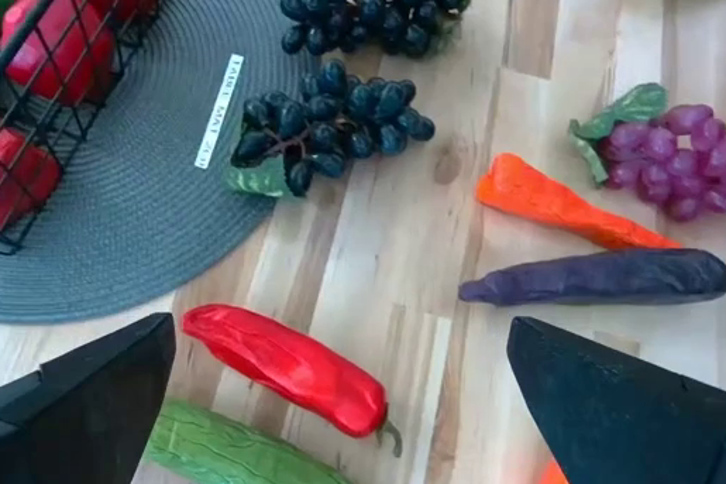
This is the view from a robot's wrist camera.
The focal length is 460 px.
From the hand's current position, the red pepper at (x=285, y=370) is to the left.
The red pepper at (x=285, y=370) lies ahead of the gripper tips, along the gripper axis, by 12.0 cm.
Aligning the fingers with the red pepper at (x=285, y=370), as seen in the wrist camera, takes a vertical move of 9.0 cm down.
